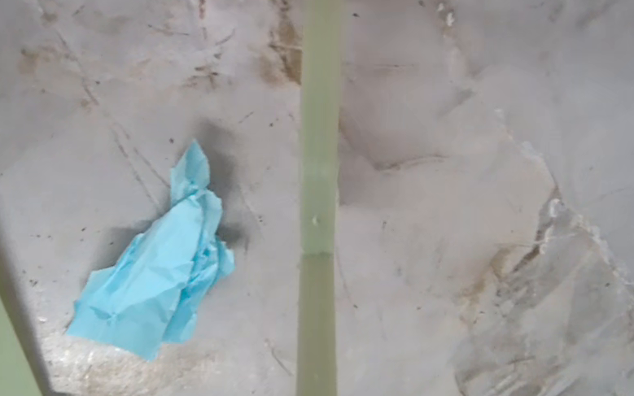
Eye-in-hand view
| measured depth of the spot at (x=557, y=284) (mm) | 261 |
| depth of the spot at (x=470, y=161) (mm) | 238 |
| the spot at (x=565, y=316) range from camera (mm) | 265 |
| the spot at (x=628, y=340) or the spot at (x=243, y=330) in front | spot at (x=243, y=330) |
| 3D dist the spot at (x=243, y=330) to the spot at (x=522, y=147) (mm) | 143 |
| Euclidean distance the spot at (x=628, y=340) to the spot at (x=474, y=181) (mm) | 120 |
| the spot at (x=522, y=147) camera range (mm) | 242 |
